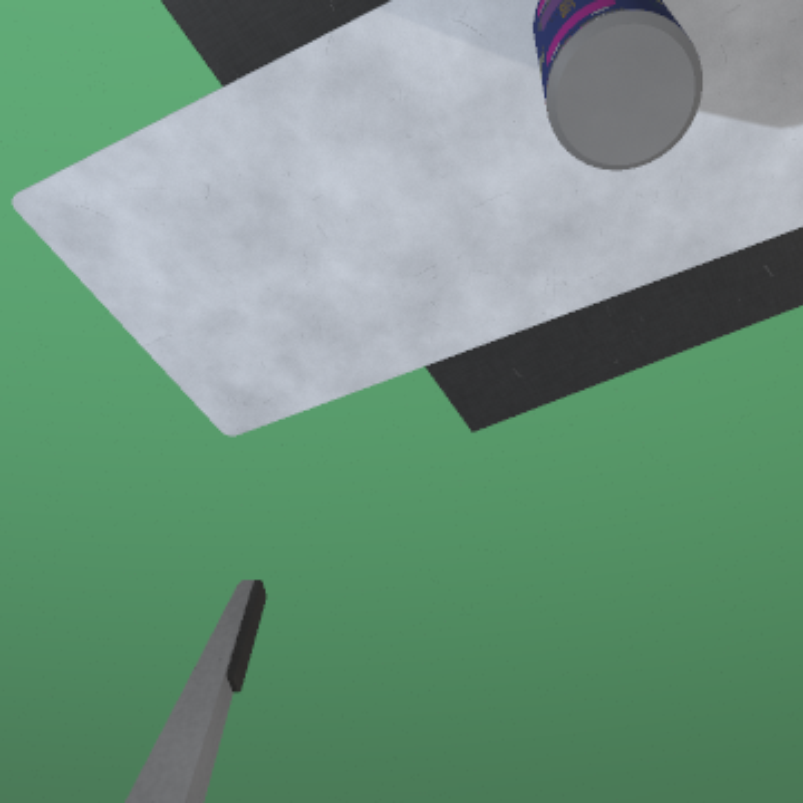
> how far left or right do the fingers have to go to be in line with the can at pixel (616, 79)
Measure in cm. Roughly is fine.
It's 4 centimetres to the right.
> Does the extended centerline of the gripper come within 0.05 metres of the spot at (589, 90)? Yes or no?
yes
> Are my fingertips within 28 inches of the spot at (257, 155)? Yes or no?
yes
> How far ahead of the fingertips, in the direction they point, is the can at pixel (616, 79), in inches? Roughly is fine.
10 inches or so.
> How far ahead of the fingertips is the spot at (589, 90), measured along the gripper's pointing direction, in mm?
Approximately 248 millimetres.
